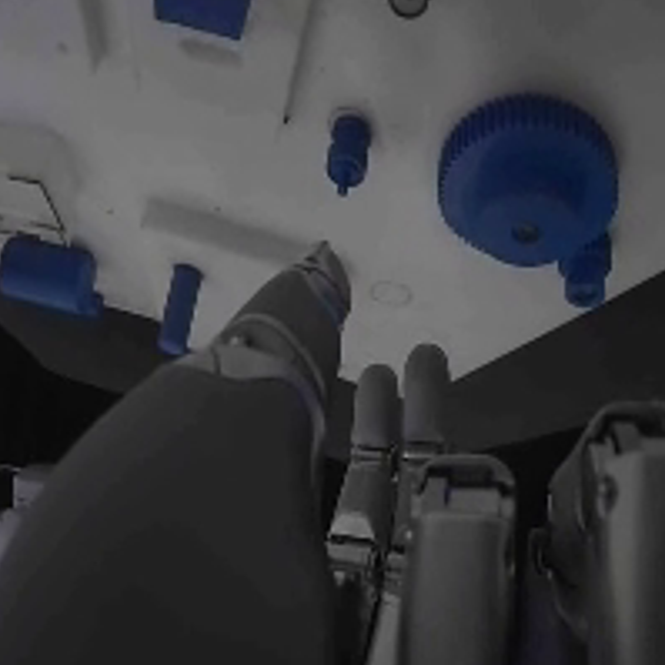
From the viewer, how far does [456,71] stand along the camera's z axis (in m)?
0.13

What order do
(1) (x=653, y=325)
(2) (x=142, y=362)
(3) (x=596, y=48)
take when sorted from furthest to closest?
1. (2) (x=142, y=362)
2. (1) (x=653, y=325)
3. (3) (x=596, y=48)

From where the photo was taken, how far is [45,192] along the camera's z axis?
17.9 centimetres

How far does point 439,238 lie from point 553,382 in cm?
16.8

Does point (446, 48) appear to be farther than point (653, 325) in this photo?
No

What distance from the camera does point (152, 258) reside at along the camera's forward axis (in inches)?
9.42

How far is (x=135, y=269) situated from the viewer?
0.28 m

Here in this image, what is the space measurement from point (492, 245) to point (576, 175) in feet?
0.12

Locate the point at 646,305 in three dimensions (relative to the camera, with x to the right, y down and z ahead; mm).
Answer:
(161, -17, 210)

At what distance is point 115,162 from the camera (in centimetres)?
19.2

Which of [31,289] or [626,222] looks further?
[31,289]

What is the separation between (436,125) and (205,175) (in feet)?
0.32

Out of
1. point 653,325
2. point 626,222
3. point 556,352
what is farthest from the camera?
point 556,352

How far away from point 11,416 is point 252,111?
155.3cm

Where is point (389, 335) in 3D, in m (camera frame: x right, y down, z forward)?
(0.036, 0.001, 0.296)

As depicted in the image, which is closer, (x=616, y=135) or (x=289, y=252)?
(x=616, y=135)

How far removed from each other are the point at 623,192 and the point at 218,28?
140mm

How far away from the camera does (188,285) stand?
0.755 ft

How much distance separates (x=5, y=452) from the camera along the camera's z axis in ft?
4.13

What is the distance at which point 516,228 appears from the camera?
15.4 cm

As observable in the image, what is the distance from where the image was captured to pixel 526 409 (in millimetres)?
369

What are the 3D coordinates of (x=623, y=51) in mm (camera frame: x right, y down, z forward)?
(81, -65, 110)
